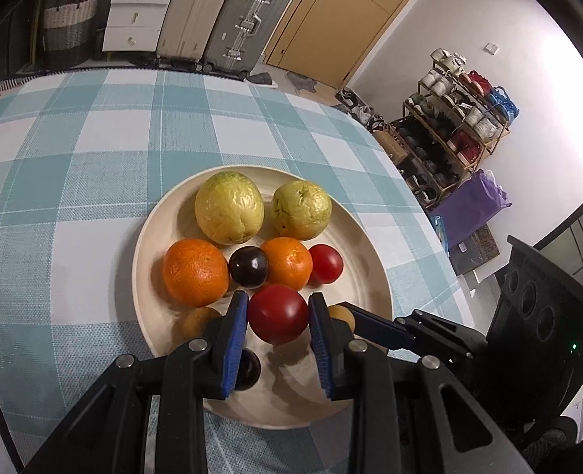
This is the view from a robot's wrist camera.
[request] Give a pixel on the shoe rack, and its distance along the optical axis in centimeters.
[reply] x=456, y=117, 117.6 centimetres
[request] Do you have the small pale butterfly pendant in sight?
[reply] no
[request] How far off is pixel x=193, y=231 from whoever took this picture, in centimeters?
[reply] 16.0
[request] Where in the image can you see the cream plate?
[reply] x=365, y=288
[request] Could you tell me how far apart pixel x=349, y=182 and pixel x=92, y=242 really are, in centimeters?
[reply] 29.2
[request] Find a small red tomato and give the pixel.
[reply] x=326, y=263
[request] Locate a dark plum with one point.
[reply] x=248, y=266
